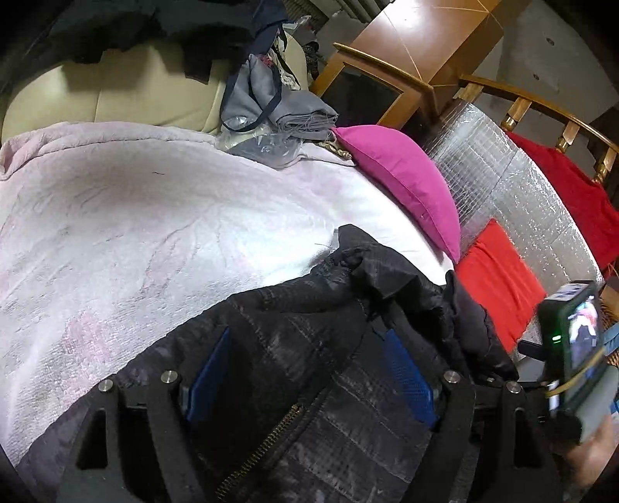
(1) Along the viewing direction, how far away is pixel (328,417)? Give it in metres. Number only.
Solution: 0.124
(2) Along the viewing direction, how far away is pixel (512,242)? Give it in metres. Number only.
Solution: 0.659
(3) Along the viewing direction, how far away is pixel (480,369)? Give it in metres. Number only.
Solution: 0.167
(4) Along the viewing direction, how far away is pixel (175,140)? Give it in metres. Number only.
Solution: 0.310
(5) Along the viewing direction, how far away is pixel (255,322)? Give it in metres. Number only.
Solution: 0.134
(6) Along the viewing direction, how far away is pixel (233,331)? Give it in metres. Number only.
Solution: 0.122
